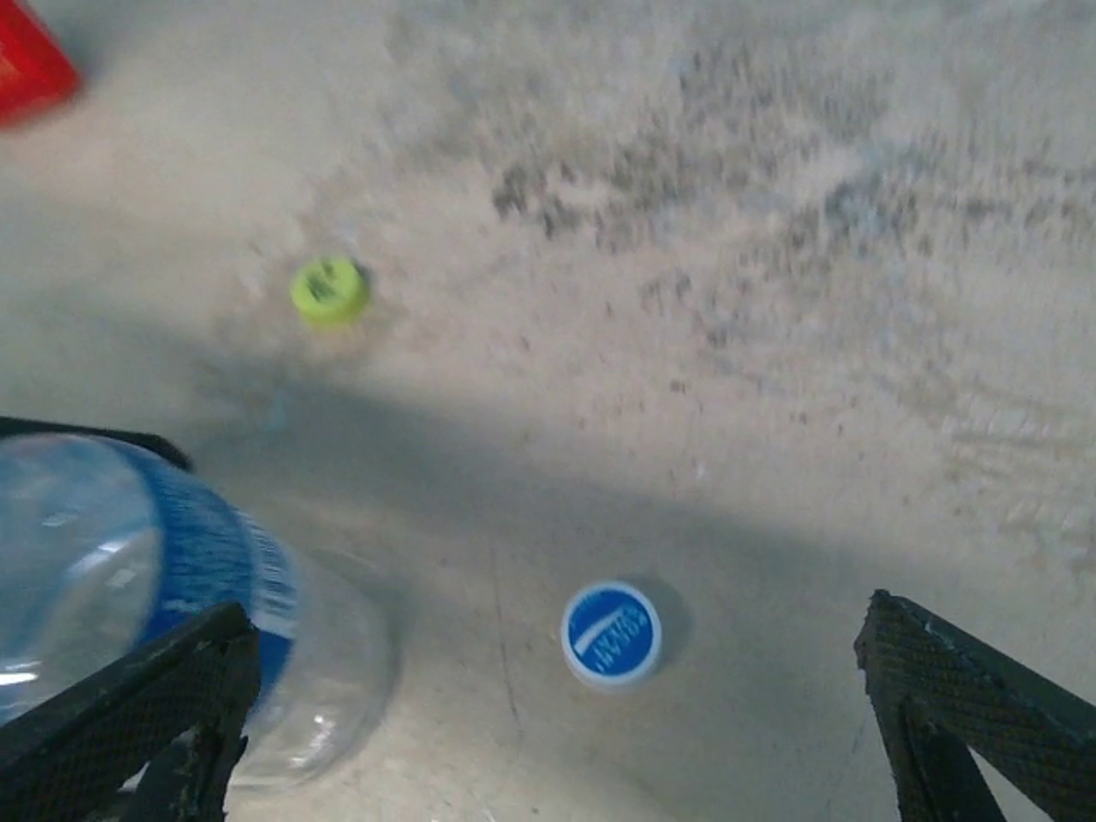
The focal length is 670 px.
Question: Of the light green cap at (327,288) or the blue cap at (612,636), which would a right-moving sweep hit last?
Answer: The blue cap

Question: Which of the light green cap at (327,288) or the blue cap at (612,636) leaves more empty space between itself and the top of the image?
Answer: The blue cap

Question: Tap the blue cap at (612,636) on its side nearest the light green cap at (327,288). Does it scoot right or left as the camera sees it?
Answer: Right

